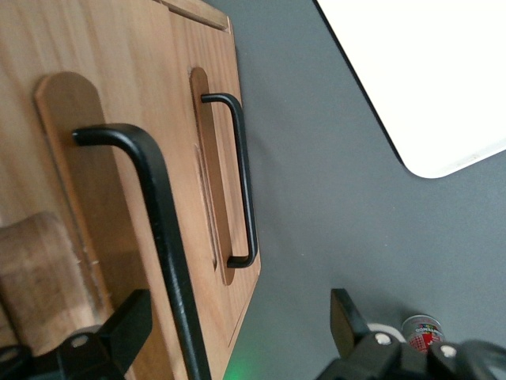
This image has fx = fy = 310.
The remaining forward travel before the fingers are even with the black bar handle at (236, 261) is 14.9 centimetres.
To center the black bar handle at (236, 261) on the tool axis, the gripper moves 1.2 centimetres left and 3.8 centimetres down.
